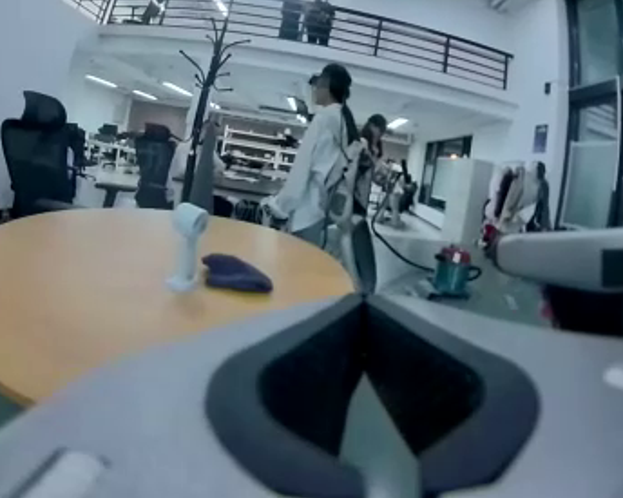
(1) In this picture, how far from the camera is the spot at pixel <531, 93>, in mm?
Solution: 2770 mm
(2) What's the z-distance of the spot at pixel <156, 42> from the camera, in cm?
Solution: 305.1 cm
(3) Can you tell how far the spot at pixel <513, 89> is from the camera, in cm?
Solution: 313.2 cm
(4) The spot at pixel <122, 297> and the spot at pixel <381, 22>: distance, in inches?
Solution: 173.3 in
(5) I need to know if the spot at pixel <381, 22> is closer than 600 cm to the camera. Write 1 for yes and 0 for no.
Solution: 1
